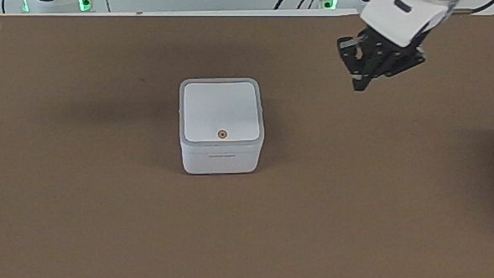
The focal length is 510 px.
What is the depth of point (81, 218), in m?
0.933
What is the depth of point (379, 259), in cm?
90.1
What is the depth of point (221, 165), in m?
0.957
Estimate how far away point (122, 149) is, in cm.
102.2
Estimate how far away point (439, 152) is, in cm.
102.8
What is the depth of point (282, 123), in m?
1.069
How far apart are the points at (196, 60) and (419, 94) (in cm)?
49.2
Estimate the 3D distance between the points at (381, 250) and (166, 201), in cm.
39.4
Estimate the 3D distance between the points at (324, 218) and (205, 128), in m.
0.276
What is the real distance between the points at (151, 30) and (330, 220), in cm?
59.4
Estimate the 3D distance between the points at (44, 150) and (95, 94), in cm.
16.3
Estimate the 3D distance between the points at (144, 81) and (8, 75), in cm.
29.7
